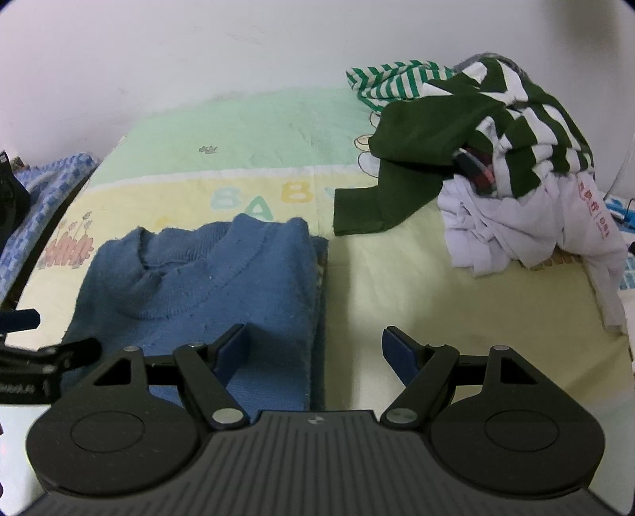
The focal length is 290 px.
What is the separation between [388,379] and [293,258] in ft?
0.36

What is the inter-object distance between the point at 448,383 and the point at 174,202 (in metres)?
0.35

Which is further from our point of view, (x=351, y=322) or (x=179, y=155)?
(x=179, y=155)

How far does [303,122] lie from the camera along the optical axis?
408 mm

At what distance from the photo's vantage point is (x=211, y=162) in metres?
0.37

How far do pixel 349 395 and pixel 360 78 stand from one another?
0.42m

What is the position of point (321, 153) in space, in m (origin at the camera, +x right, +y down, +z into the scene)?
(0.004, -0.133, 0.359)

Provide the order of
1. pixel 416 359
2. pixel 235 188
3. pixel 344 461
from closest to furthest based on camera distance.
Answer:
pixel 344 461
pixel 416 359
pixel 235 188

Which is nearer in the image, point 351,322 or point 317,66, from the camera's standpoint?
point 351,322

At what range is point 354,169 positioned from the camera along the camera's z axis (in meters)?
0.34

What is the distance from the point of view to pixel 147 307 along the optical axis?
0.557 feet

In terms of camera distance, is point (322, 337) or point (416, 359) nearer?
point (416, 359)

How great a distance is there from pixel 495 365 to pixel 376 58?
1.630ft

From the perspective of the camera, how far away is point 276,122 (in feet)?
1.35

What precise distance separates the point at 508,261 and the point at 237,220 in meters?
0.25

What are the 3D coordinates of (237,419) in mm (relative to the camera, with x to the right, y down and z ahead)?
(-17, 34, 55)

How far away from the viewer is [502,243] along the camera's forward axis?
0.24 metres

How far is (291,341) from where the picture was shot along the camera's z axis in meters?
0.16

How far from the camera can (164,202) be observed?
329 millimetres

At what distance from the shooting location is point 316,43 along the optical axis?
1.295 ft

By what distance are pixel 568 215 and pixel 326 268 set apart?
260 mm

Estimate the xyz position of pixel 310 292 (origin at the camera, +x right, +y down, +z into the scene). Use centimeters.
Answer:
(-0.4, 2.1, 18.1)

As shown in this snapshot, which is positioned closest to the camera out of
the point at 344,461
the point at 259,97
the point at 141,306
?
the point at 344,461
